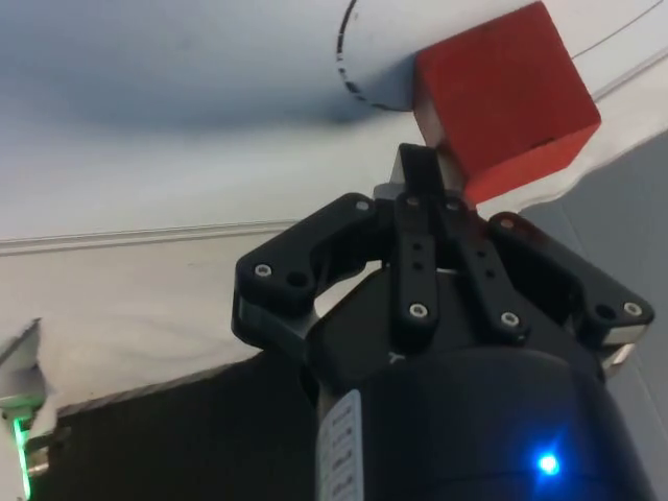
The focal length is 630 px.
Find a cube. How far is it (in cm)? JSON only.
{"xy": [506, 99], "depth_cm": 21.3}
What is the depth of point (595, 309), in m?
0.160
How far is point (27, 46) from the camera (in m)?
0.162
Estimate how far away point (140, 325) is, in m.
0.534
